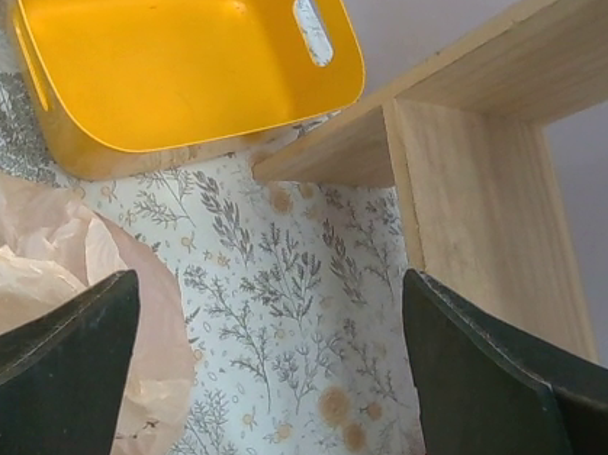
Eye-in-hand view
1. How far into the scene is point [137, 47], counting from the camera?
Around 554 mm
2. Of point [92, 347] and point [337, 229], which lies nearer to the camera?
Point [92, 347]
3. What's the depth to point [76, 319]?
Around 104 mm
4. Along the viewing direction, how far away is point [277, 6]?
Around 620 mm
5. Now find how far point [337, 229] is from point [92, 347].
Around 553 mm
